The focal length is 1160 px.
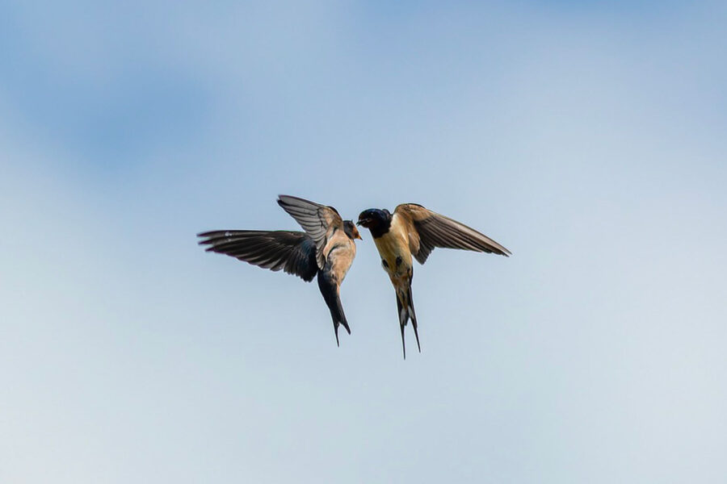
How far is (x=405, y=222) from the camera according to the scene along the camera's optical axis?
11.9 meters

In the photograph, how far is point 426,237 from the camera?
39.4ft

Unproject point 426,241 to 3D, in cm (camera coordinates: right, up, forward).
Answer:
(65, 0, 1205)

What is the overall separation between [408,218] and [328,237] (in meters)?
1.69

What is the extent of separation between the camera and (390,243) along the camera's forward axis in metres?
11.4

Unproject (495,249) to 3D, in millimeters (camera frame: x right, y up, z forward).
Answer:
(1322, -77, 11570)

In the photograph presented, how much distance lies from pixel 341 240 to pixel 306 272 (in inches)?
28.5

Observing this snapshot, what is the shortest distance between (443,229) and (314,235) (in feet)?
6.60

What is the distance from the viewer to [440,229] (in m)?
11.9

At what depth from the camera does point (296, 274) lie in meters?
11.1

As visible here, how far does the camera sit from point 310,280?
1105 centimetres

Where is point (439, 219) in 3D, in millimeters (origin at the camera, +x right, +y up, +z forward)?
(788, 229, 11930)

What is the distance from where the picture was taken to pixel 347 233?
10.7m

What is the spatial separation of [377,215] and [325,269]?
1057 millimetres

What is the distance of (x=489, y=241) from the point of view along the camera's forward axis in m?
11.6

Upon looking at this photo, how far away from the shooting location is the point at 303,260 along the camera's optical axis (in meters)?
11.1

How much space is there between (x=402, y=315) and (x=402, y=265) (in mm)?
648

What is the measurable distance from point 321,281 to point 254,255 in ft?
2.94
